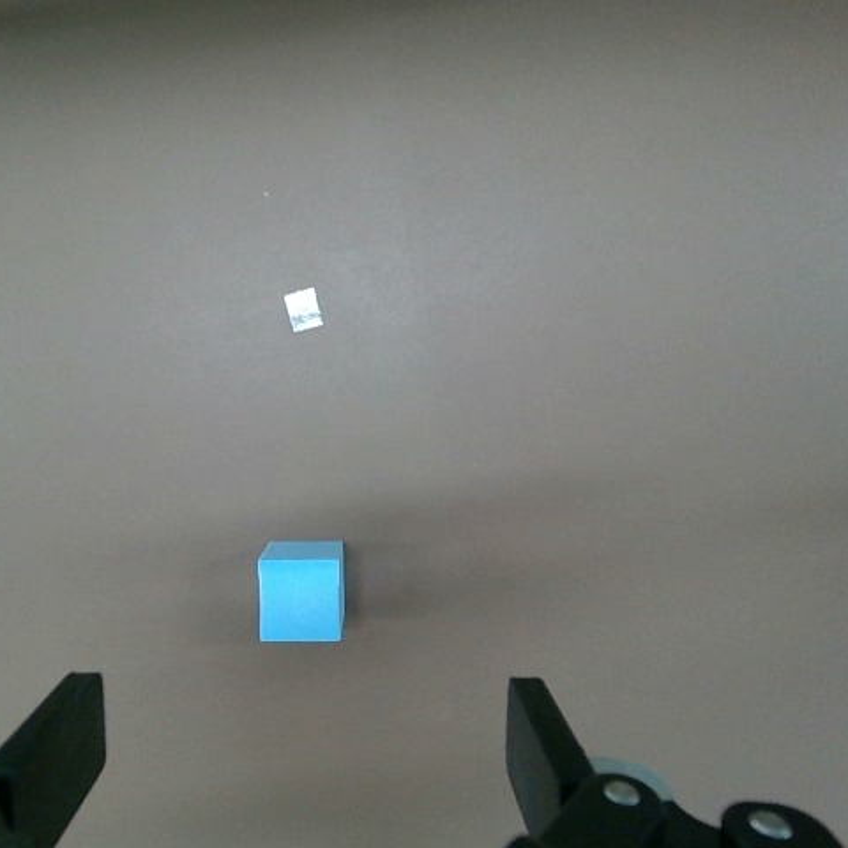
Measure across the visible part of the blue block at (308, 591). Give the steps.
Real size ≈ 6.3 cm
Endpoints: (258, 591), (345, 591)
Apparent size = 345 − 258 = 87 px
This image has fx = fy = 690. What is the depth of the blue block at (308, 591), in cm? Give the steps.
Distance = focal length × real size / apparent size = 690 × 6.3 / 87 = 50.0 cm
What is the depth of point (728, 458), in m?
0.544
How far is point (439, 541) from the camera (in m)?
0.553
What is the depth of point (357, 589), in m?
0.558
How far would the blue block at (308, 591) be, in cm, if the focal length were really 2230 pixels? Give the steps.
Distance = focal length × real size / apparent size = 2230 × 6.3 / 87 = 161.5 cm
